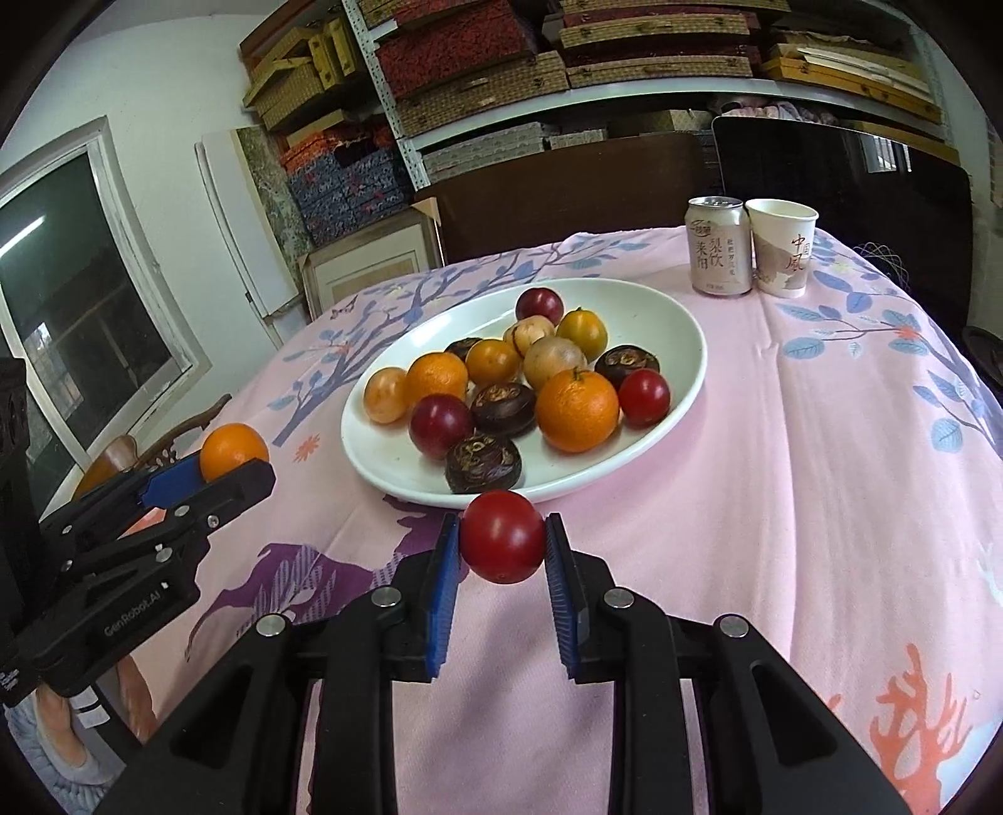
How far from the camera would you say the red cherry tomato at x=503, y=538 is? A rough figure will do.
~109 mm
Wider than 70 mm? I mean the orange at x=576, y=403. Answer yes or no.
no
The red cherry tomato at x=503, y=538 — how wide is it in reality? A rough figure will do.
~26 mm
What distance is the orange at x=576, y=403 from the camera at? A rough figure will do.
~191 mm
